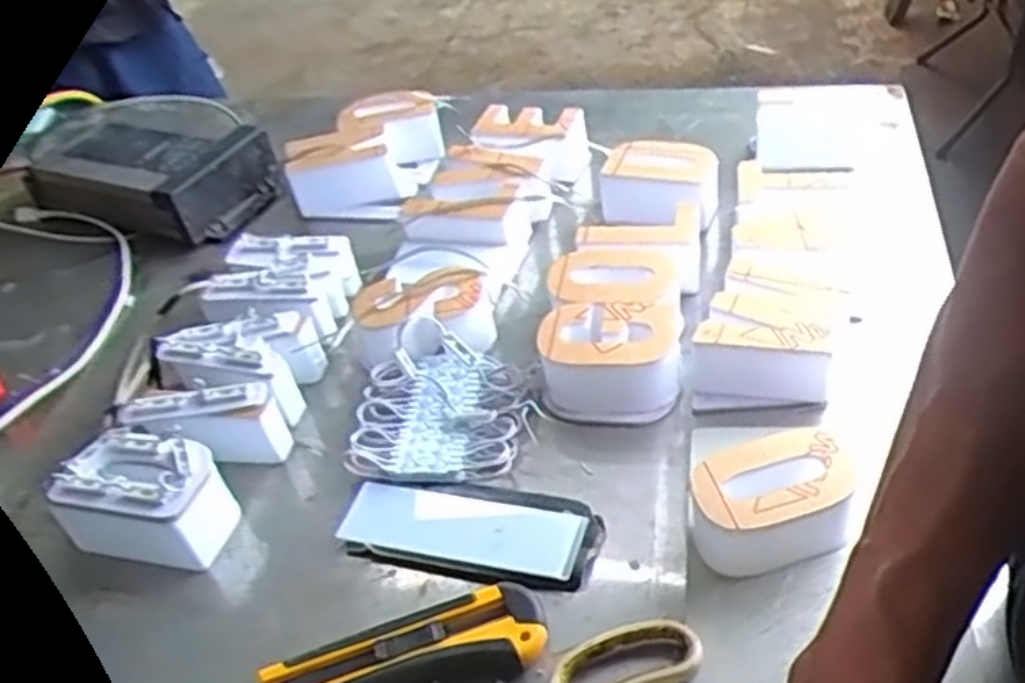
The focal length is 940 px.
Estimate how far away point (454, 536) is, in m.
0.509
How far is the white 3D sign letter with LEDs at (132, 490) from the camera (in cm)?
52.6
